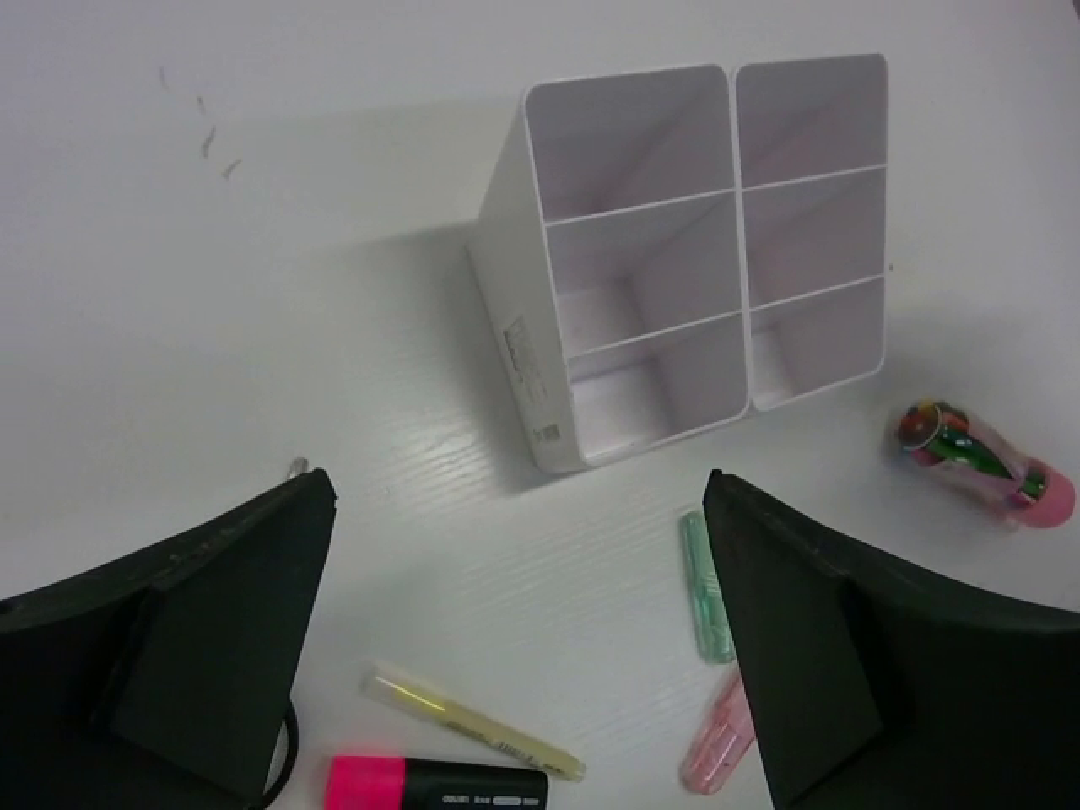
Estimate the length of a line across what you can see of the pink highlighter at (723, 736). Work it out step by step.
True span: about 2.8 cm
Edges: (702, 724), (746, 749)
Span in the image = sqrt((746 - 702)^2 + (749 - 724)^2) = 51 px
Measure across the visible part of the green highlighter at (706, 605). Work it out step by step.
True span: about 8.3 cm
Edges: (686, 515), (719, 661)
Span in the image = sqrt((719 - 686)^2 + (661 - 515)^2) = 150 px
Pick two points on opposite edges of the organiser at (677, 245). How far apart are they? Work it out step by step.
True span: about 17.8 cm
Edges: (667, 70), (708, 427)
Span in the image = sqrt((708 - 667)^2 + (427 - 70)^2) = 359 px
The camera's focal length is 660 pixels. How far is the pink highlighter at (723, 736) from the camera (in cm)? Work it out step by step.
Depth = focal length * true span / span in the image = 660 * 2.8 / 51 = 36.2 cm
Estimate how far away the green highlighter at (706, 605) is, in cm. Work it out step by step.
Depth = focal length * true span / span in the image = 660 * 8.3 / 150 = 36.5 cm
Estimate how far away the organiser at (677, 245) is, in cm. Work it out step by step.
Depth = focal length * true span / span in the image = 660 * 17.8 / 359 = 32.7 cm
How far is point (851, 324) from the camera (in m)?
0.37
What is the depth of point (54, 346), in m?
0.30
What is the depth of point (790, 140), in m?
0.36
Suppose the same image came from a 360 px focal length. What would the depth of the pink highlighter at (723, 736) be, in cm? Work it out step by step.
Depth = focal length * true span / span in the image = 360 * 2.8 / 51 = 19.8 cm
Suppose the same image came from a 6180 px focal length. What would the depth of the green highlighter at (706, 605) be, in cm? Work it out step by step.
Depth = focal length * true span / span in the image = 6180 * 8.3 / 150 = 342.0 cm
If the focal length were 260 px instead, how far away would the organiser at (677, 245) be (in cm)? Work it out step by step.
Depth = focal length * true span / span in the image = 260 * 17.8 / 359 = 12.9 cm
